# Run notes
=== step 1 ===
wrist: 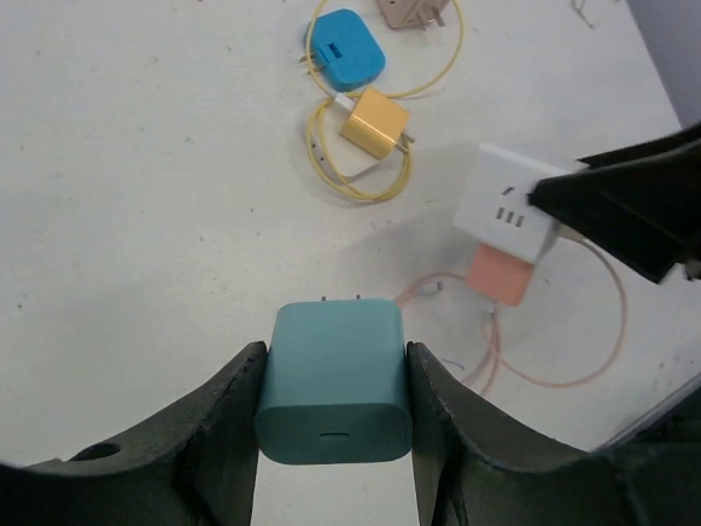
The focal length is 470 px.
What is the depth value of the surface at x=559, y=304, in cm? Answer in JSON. {"answer_cm": 44.9}
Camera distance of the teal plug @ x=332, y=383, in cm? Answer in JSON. {"answer_cm": 12.3}
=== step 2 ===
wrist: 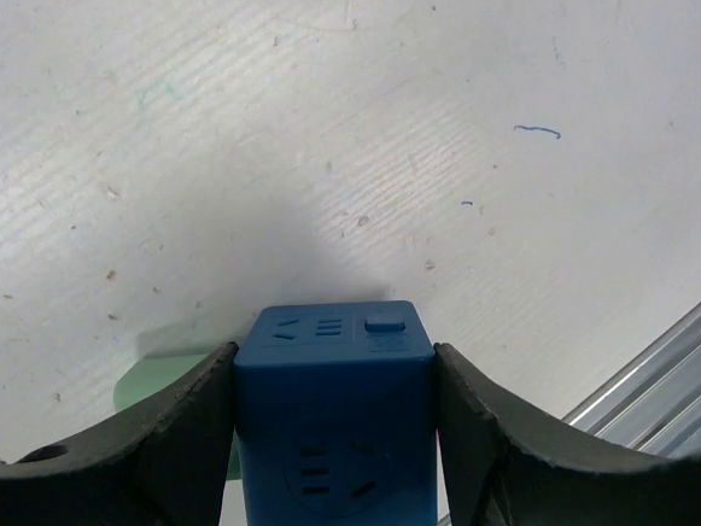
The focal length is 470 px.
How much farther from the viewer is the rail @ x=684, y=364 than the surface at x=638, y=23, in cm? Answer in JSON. {"answer_cm": 4.6}
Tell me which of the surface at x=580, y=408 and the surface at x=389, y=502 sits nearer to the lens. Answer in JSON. {"answer": "surface at x=389, y=502"}
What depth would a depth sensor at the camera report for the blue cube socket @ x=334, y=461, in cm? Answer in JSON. {"answer_cm": 12.9}
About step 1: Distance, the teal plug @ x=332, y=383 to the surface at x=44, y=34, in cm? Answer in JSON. {"answer_cm": 35.8}
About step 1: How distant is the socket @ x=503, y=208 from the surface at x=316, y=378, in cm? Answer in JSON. {"answer_cm": 19.6}
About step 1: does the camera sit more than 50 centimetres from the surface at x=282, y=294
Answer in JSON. {"answer": false}
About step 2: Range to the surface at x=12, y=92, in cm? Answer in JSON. {"answer_cm": 15.1}
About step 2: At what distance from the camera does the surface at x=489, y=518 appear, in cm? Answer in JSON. {"answer_cm": 7.7}
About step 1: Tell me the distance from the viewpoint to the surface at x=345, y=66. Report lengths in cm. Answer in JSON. {"answer_cm": 40.3}
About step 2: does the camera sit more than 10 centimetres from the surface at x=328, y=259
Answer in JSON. {"answer": true}
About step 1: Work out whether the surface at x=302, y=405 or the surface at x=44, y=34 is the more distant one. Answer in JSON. {"answer": "surface at x=44, y=34"}
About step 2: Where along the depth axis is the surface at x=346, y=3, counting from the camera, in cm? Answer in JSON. {"answer_cm": 17.1}
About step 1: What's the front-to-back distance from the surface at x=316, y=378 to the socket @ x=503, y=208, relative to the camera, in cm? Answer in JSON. {"answer_cm": 15.6}
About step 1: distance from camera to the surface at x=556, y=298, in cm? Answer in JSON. {"answer_cm": 45.0}
